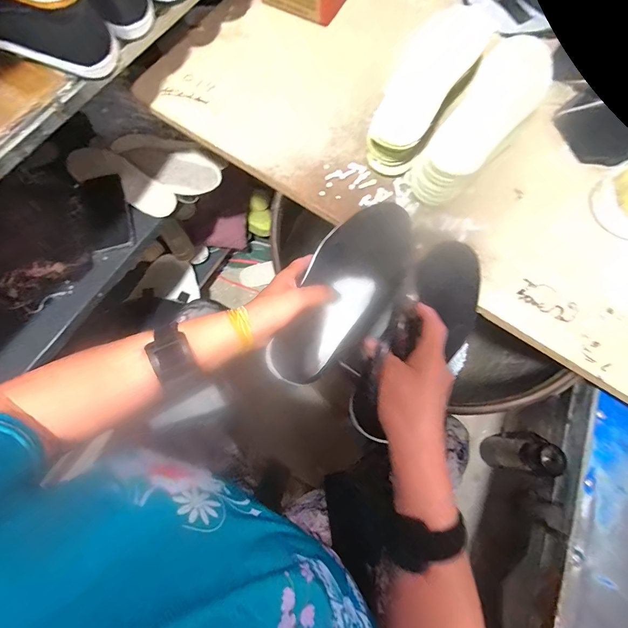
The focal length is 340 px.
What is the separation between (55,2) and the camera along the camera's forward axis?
35.6 centimetres

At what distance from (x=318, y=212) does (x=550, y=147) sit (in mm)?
351

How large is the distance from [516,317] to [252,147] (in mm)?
577

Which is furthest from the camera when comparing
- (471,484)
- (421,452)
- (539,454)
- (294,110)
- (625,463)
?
(471,484)

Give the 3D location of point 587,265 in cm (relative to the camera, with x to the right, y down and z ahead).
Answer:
(35.9, -6.4, 44.9)

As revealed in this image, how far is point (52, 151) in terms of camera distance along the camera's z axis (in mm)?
748

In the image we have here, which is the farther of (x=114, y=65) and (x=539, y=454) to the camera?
(x=539, y=454)

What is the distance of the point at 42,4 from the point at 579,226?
681 mm

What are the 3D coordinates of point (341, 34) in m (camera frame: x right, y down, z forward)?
(0.048, -0.490, 0.599)

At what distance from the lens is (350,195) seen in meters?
0.48

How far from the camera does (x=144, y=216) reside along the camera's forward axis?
71.2cm

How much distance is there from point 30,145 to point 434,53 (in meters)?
0.55

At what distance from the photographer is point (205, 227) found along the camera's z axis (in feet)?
3.24

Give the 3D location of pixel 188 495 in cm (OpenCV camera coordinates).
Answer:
(-9.3, 13.3, 25.1)

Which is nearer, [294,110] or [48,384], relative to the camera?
[48,384]

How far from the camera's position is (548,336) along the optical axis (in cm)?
42.5

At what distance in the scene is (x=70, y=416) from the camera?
278 mm

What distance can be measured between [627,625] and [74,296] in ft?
3.06

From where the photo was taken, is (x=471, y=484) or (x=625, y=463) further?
(x=471, y=484)

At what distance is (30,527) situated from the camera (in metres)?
0.18

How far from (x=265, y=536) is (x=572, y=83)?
2.434 ft

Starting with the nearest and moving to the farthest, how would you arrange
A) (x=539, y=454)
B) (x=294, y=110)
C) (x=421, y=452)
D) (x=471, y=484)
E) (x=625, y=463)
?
(x=421, y=452) → (x=625, y=463) → (x=294, y=110) → (x=539, y=454) → (x=471, y=484)

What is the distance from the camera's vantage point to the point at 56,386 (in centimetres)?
27.7
